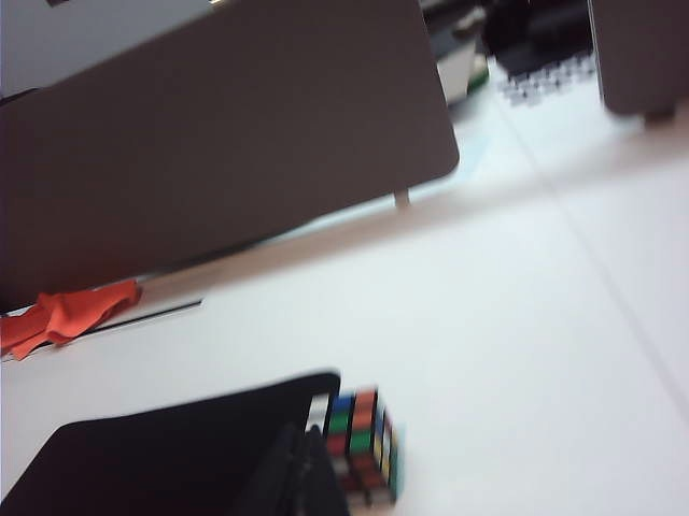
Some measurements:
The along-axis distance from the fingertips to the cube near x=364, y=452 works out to 6.1 inches.
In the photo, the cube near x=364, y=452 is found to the right of the gripper.
